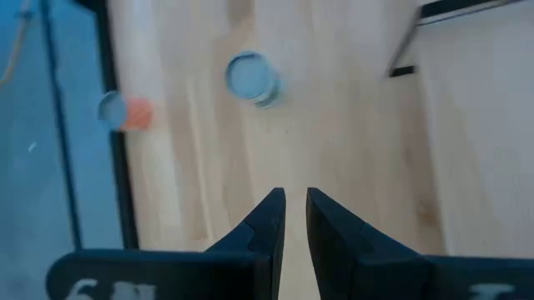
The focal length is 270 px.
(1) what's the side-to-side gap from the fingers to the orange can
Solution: left: 252 mm
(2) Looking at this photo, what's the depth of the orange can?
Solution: 449 mm
